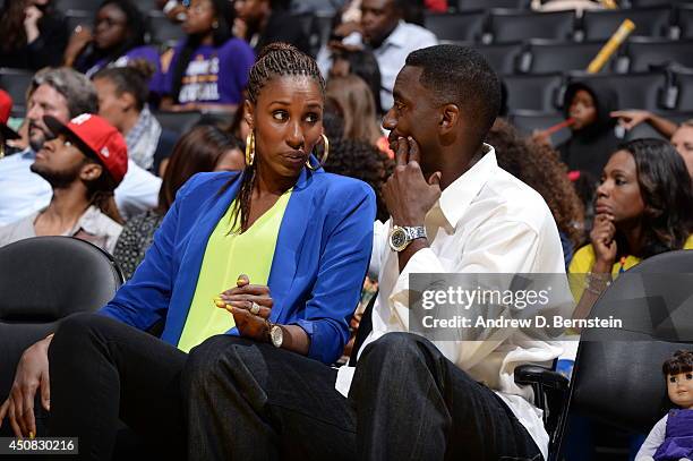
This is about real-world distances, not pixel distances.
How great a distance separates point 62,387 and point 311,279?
0.75 meters

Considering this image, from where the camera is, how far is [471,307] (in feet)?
17.0

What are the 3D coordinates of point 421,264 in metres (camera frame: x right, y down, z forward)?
(0.16, 0.07, 5.22)

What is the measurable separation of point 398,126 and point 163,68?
8911mm

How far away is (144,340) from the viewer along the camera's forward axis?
5242 mm

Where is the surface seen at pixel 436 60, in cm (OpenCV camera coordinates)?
(21, -40, 569)

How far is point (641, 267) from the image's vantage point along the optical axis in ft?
18.9

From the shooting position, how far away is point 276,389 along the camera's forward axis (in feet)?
16.6

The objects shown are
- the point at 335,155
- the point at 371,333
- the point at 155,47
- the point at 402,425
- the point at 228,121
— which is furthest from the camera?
the point at 155,47

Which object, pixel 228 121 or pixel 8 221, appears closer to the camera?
pixel 8 221

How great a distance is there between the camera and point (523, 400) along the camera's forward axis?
5.36 meters

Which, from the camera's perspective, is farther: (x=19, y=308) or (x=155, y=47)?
(x=155, y=47)

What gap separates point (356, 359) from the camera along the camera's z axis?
230 inches

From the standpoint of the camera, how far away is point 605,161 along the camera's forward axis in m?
11.4

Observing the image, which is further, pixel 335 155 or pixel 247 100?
pixel 335 155

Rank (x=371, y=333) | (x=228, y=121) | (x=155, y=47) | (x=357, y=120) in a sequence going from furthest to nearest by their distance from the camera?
(x=155, y=47), (x=228, y=121), (x=357, y=120), (x=371, y=333)

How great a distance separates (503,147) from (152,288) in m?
2.54

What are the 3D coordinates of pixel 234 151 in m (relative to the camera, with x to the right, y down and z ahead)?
(-0.41, -0.29, 8.87)

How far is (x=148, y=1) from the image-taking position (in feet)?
60.2

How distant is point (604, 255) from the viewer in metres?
8.04

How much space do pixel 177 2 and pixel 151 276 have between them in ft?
35.7

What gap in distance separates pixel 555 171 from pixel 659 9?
6381 millimetres

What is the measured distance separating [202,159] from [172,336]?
3004 millimetres
